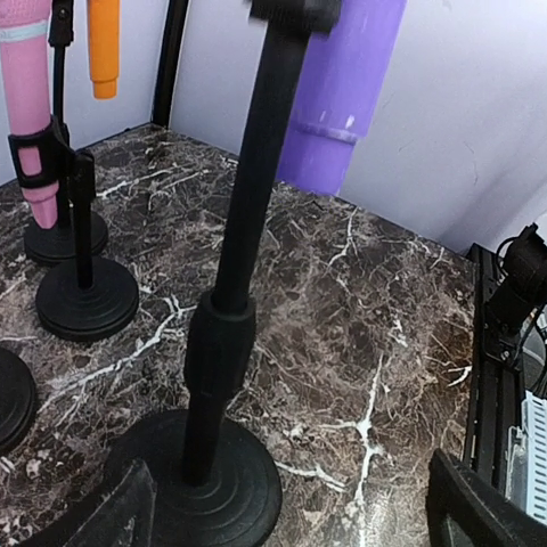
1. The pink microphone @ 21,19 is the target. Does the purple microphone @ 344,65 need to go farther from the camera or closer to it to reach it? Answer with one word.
farther
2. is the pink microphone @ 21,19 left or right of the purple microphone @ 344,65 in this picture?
left
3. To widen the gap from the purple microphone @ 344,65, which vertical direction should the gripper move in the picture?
down
